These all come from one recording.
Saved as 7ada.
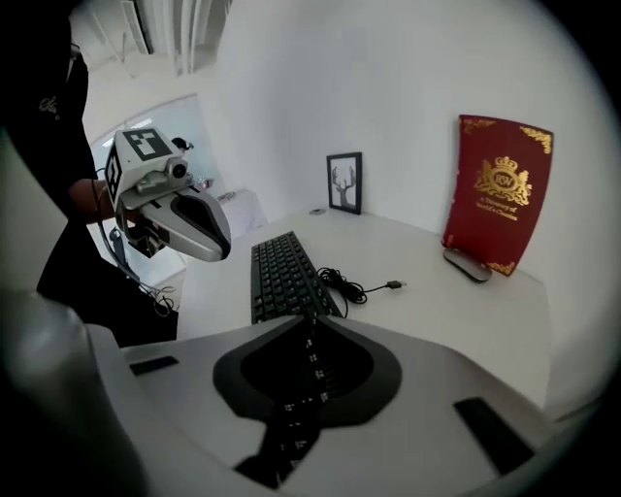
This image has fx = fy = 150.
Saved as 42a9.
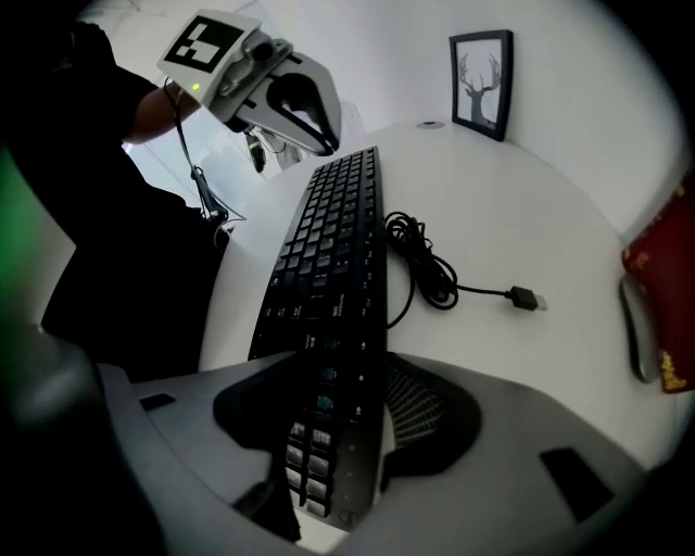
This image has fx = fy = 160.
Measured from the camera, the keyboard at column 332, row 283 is 125 mm away.
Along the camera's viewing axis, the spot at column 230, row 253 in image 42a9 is 285 mm out.
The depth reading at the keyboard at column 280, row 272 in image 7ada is 286 mm.
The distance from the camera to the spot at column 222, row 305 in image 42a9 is 213 mm.
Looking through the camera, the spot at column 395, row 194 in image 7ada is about 369 mm away.
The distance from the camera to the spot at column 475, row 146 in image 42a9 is 194 mm.
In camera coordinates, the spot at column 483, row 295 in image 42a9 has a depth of 103 mm.
